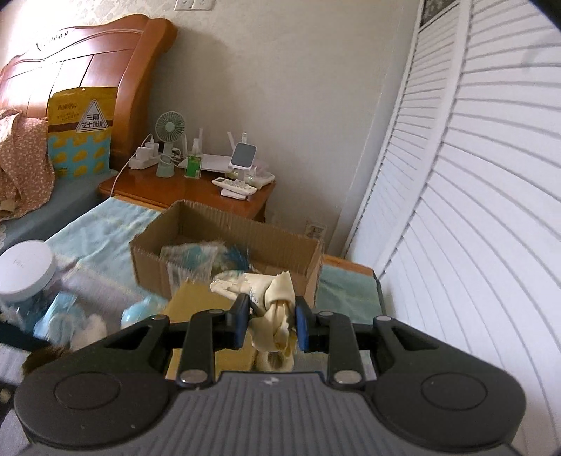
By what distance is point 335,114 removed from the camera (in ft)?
2.679

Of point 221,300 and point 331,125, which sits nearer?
point 221,300

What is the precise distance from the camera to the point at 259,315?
122 mm

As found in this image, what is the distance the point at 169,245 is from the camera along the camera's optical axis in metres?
0.375

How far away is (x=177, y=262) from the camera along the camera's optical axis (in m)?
0.325

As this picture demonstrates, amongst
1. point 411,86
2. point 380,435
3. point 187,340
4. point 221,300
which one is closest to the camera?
point 380,435

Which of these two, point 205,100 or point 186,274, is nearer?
point 186,274

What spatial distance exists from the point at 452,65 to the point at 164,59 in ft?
3.255

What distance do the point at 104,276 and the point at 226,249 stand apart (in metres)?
0.190

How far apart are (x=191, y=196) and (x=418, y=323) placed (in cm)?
63.0

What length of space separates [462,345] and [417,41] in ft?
2.863

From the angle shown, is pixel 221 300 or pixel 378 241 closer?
pixel 221 300

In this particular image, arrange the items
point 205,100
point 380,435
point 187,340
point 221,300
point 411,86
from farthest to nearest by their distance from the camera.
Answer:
1. point 205,100
2. point 411,86
3. point 221,300
4. point 187,340
5. point 380,435

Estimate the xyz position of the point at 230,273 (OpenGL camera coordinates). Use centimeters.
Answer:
(-5.1, -4.1, -31.9)

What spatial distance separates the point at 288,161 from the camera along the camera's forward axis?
0.930 m

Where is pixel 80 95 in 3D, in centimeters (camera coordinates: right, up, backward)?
(-61.1, 46.2, -56.9)

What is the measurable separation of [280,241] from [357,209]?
0.653 metres

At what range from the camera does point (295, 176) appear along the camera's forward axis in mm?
952

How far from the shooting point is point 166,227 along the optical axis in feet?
1.170

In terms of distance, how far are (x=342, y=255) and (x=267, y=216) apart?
1.115ft

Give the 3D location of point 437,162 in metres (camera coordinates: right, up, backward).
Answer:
(0.256, 0.120, -0.332)

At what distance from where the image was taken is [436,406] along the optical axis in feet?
0.133

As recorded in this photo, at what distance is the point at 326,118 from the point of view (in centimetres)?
82.9
